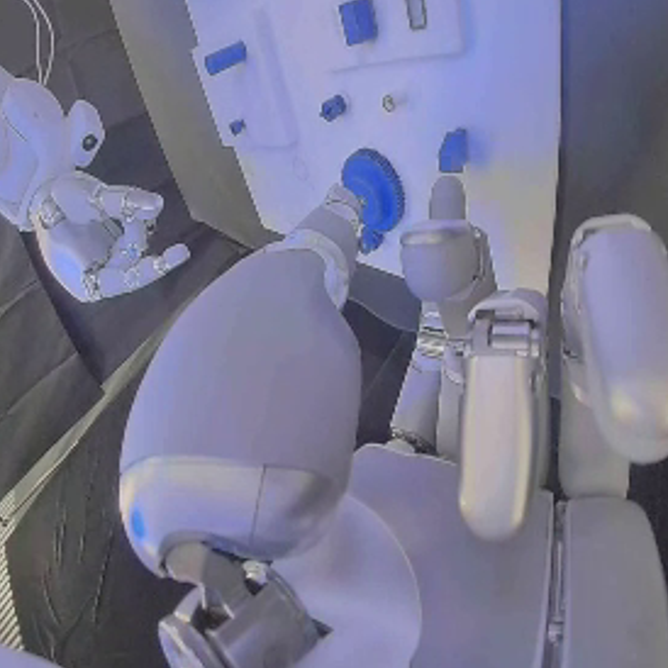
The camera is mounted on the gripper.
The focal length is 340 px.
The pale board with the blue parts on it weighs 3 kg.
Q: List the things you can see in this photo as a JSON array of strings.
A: ["robot hand in the foreground", "second robot hand", "pale board", "blue toothed wheel", "small blue parts", "dark fabric", "white cables"]
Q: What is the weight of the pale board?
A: 3 kg
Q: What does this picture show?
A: A robot hand reaches over a pale board holding blue parts, including a toothed wheel, with another robot hand off to the left above dark fabric.
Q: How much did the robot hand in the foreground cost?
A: Can't tell from the photo.
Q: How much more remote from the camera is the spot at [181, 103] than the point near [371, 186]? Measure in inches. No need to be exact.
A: About 9 inches.
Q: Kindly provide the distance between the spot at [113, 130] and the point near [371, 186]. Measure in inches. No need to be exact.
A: About 43 inches.
